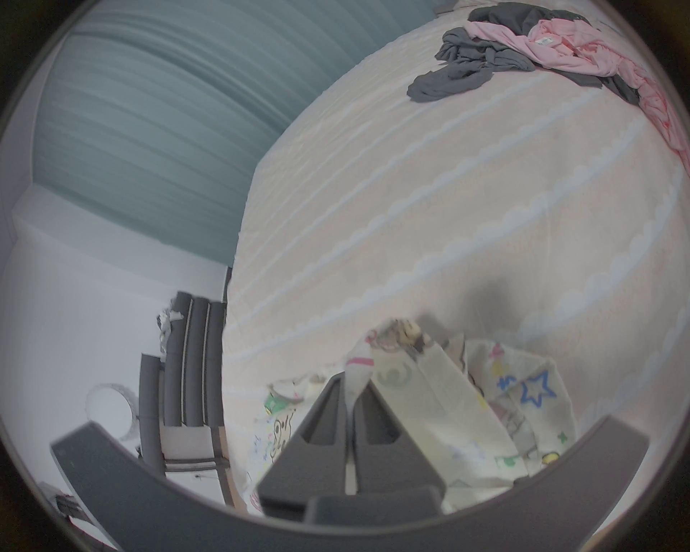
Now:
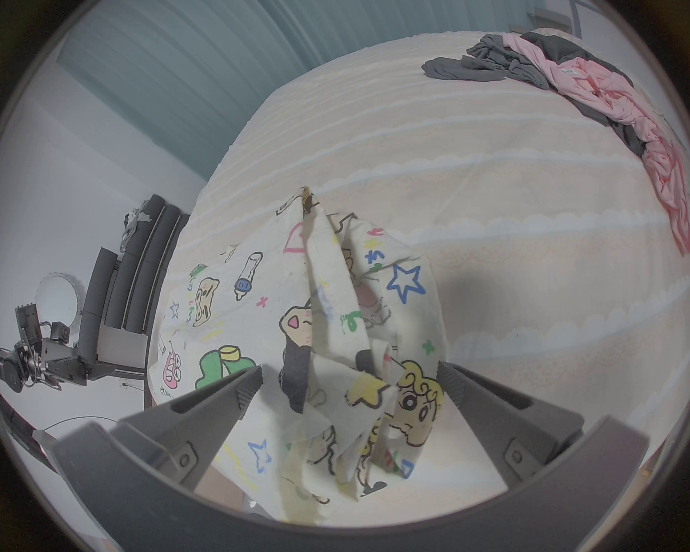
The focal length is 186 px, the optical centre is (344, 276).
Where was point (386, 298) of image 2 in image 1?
[521, 409]
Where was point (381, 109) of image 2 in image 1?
[399, 161]
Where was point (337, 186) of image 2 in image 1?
[406, 282]
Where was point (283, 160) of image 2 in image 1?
[314, 251]
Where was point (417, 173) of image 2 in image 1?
[495, 245]
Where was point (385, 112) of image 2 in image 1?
[406, 164]
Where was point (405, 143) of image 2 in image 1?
[458, 204]
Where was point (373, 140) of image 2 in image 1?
[416, 207]
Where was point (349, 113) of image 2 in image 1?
[362, 175]
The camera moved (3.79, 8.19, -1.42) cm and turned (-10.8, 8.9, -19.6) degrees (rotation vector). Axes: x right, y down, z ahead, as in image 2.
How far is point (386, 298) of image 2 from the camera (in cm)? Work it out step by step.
Same point in image 1: (521, 409)
Lens distortion: too large to triangulate
Depth ≈ 11.4 cm
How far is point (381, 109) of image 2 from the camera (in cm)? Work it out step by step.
Same point in image 1: (399, 161)
Lens distortion: too large to triangulate
Depth ≈ 20.9 cm
